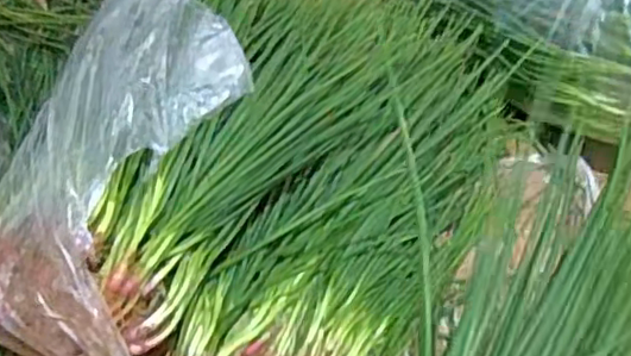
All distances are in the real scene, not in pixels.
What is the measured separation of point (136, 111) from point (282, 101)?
0.148 meters

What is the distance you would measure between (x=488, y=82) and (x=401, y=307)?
1.014 feet

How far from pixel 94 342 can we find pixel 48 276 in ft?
0.243

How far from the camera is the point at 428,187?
0.875 metres

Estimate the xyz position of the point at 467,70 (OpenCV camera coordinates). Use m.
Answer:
(0.187, -0.132, 0.909)

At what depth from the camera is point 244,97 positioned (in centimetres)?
70.8

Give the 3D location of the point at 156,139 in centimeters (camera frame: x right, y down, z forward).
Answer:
(-15.1, -3.5, 66.3)

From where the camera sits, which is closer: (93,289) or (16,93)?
(93,289)

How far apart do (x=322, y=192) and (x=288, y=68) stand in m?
0.142

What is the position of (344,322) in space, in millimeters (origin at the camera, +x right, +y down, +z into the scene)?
(31, 165, 812)

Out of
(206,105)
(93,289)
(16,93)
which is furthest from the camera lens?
(16,93)

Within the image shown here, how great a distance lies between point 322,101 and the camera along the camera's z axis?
74.8 centimetres

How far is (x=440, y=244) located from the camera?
88.8 cm

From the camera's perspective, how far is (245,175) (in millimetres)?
709

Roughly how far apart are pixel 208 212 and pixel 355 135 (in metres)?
0.200

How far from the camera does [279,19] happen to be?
2.501ft

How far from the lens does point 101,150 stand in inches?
25.85

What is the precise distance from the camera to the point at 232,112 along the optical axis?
0.704 meters

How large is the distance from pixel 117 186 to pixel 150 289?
0.104m

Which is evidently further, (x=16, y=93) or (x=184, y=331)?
(x=16, y=93)

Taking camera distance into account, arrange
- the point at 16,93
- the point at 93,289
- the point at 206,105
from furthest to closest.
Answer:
the point at 16,93
the point at 206,105
the point at 93,289

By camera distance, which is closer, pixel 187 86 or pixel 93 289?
pixel 93 289

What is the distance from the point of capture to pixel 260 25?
752 mm
